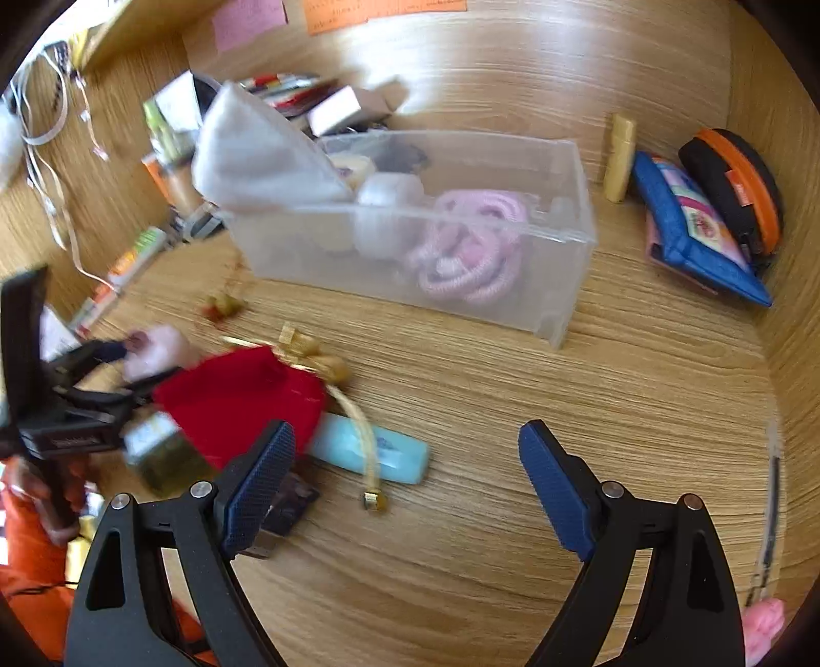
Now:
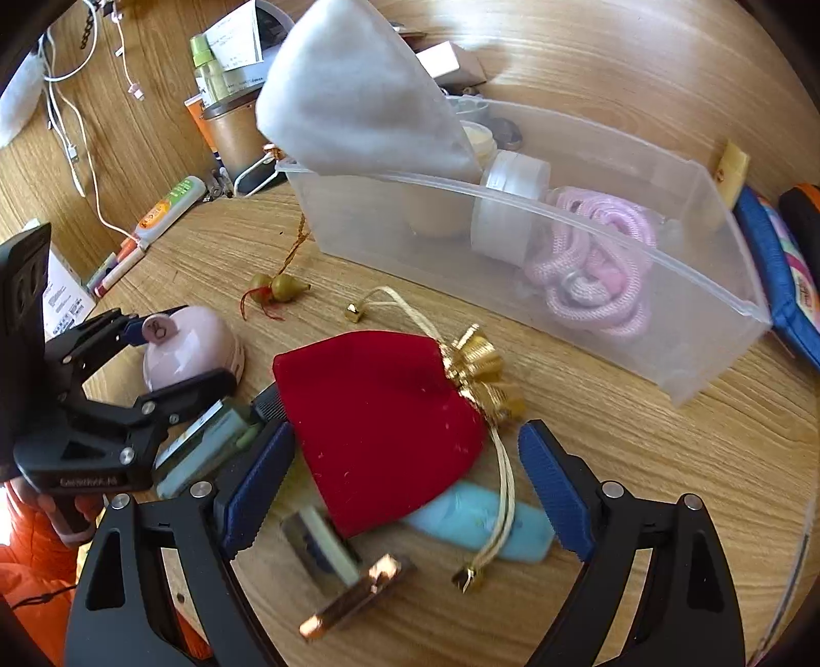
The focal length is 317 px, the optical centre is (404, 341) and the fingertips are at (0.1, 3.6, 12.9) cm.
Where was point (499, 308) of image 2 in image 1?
[385, 295]
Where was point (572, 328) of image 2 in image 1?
[441, 299]
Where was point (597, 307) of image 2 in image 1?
[456, 277]
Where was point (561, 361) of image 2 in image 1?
[436, 326]
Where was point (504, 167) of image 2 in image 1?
[371, 185]
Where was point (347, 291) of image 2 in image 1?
[274, 302]
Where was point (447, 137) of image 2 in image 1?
[319, 174]
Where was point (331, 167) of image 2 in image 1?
[244, 209]
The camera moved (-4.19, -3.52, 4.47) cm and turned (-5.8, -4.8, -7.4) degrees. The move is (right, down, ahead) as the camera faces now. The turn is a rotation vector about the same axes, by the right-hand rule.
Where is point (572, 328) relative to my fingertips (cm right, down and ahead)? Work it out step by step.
Same point in image 1: (441, 299)
Lens distortion: too large to triangulate
Depth ≈ 14.1 cm
Right of the camera ≈ 8.3 cm
Down from the camera ≈ -0.6 cm
From the fingertips = (right, down, depth) - fingertips = (8.3, -0.6, 14.1) - (0.1, 3.6, 12.9) = (8.2, -4.2, 1.2) cm
Between the fingers? no
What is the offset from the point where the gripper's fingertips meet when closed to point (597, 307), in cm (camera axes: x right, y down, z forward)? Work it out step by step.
Same point in image 1: (456, 277)
Lens distortion: too large to triangulate
Depth ≈ 12.1 cm
Right of the camera ≈ 8.5 cm
Down from the camera ≈ -1.5 cm
From the fingertips = (right, down, depth) - fingertips = (8.5, -1.5, 12.1) - (0.1, 3.6, 12.9) = (8.4, -5.1, -0.8) cm
Between the fingers? no
